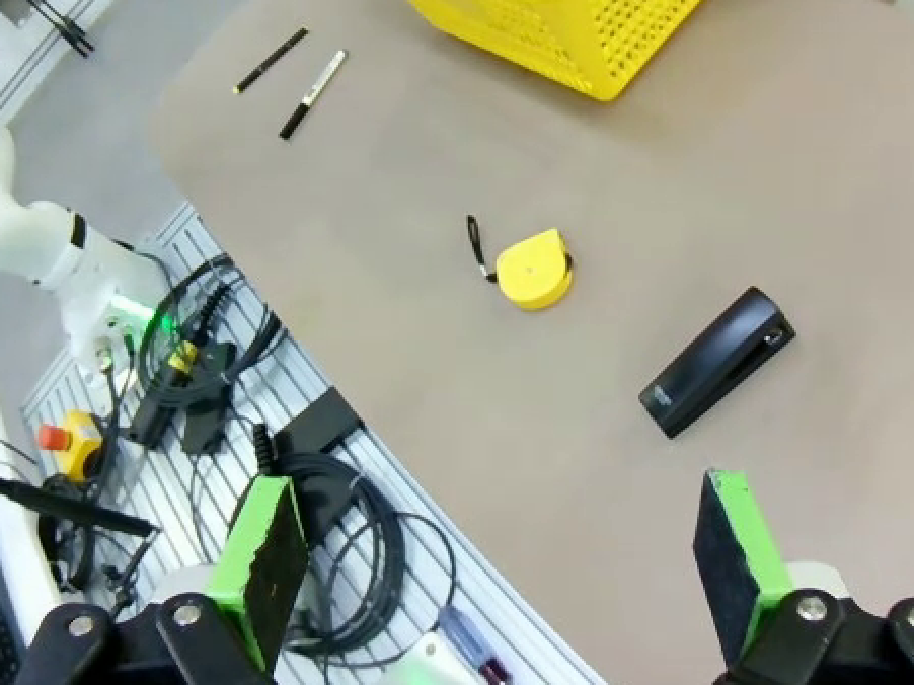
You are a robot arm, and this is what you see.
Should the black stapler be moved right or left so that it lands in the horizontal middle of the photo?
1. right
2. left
2.
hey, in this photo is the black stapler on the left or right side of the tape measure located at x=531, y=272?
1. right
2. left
1.
